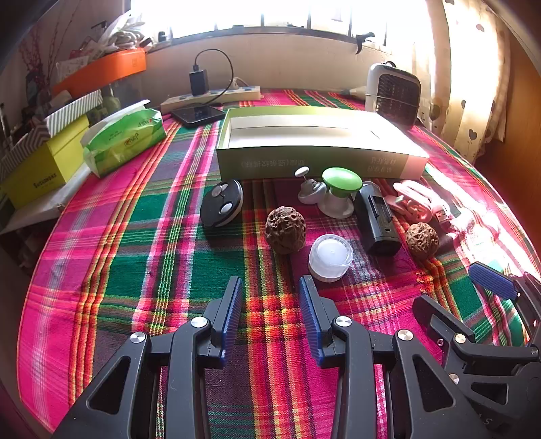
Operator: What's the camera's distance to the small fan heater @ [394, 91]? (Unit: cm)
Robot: 27.8 centimeters.
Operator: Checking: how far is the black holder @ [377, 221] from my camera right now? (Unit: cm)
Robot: 13.8 centimeters.
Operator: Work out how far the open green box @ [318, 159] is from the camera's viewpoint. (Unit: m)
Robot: 0.189 meters.
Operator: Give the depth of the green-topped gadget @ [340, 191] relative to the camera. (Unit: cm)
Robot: 14.8 centimeters.
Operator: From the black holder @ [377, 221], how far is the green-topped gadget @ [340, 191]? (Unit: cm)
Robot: 3.6 centimeters.
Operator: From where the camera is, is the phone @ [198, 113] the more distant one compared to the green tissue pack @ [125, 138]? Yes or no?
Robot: Yes.
